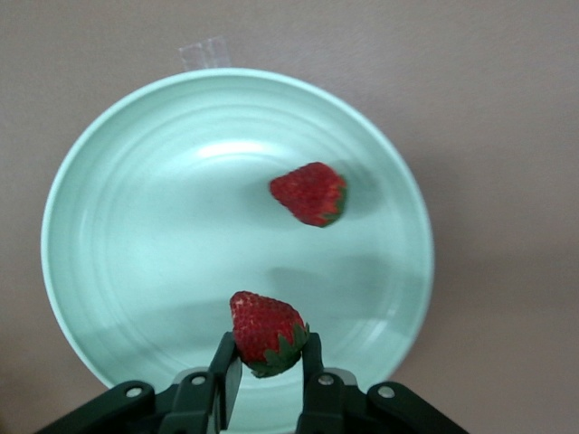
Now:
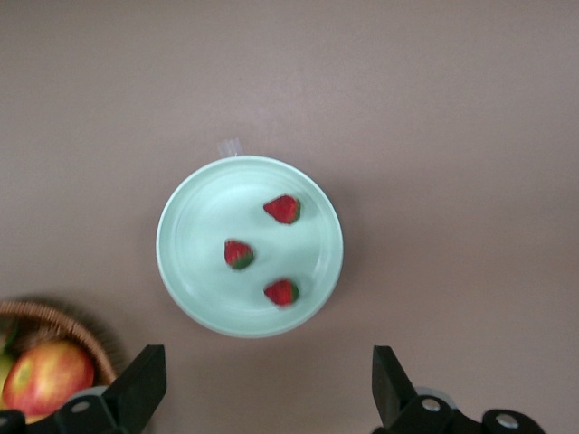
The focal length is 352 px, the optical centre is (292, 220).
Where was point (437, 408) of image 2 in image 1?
on the gripper
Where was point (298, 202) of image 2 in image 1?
[342, 180]
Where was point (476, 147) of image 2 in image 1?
out of view
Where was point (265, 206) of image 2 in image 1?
[275, 185]
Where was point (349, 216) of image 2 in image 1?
[442, 213]
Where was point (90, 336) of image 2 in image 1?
out of view
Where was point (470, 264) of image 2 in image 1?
out of view
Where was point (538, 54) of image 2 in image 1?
out of view
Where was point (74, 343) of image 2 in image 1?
out of view
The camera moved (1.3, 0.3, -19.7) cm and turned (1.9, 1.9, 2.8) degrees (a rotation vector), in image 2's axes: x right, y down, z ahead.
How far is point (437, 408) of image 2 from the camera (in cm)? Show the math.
Same point in image 1: it moves with the camera, so can't triangulate
Depth: about 10.2 cm
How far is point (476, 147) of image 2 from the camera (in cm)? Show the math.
Same point in image 1: out of view, so can't triangulate
Depth: about 38.8 cm
